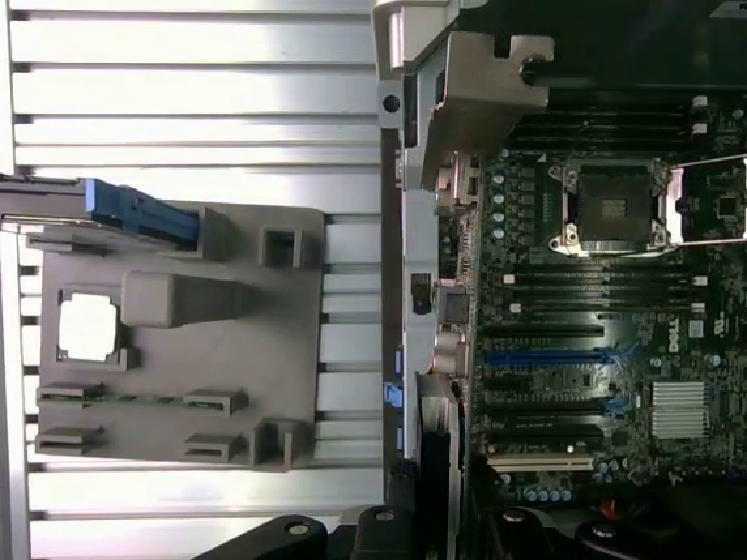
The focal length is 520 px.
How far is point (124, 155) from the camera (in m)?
0.408
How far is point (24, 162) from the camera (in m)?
0.406
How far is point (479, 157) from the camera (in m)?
0.140
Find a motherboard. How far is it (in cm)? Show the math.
Pixel: (628, 281)
Edge pixels: (621, 111), (640, 485)
Size in the image = sqrt((640 - 621)^2 + (485 - 111)^2) = 374 px
Real size: about 29.0 cm
Distance = focal length * real size / size in the image = 520 * 29.0 / 374 = 40.3 cm
